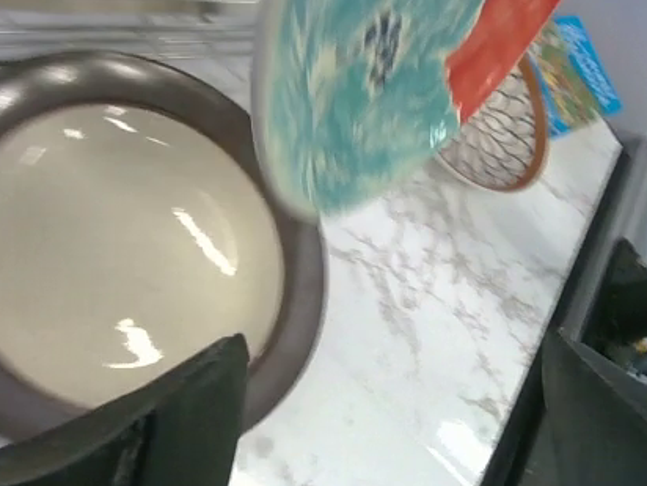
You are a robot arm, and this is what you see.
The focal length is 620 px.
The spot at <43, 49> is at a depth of 14.7 inches.
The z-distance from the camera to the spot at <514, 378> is 20.5 inches.
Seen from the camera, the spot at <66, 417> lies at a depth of 11.8 inches.
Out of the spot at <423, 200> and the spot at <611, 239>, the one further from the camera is the spot at <611, 239>.
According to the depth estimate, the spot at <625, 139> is 32.1 inches from the camera.
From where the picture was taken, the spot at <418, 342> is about 18.5 inches away.
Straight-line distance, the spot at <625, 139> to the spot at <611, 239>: 8.6 inches.
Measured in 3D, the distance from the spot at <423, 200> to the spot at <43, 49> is 11.4 inches.
